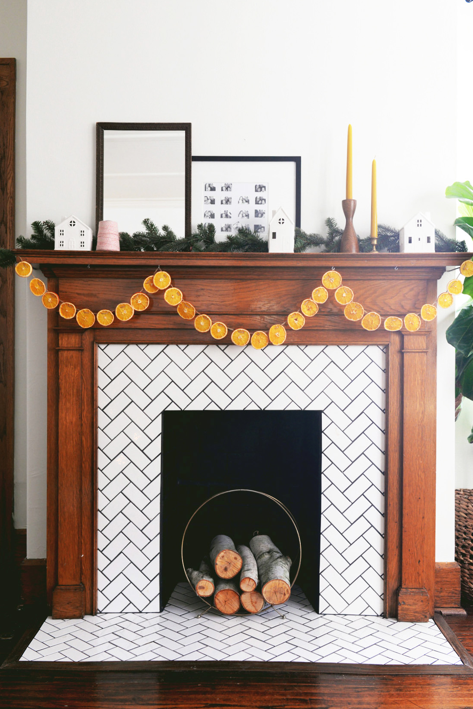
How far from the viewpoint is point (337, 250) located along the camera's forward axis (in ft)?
7.05

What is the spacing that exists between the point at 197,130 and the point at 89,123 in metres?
0.44

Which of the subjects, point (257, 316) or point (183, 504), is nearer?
point (257, 316)

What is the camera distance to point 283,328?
6.80 ft

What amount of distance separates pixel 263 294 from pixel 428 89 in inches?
43.4

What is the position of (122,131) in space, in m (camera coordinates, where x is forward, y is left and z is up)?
(2.18, 0.47, 0.92)

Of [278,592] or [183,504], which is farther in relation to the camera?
[183,504]

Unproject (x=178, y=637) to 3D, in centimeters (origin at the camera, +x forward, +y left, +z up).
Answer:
(197, 22, -105)

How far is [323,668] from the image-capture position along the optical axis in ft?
5.90

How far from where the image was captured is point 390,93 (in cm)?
219

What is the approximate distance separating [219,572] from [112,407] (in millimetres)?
797

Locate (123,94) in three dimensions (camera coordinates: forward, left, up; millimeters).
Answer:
(2177, 465, 1069)

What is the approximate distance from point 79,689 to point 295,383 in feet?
4.27

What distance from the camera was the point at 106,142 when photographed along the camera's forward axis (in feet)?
7.15

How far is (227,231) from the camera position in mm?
2196

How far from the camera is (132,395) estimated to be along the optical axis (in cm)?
216

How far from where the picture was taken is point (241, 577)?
215 cm

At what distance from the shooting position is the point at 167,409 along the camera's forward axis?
2.16m

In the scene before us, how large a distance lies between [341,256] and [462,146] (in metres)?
1.29

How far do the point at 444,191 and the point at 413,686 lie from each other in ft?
6.06
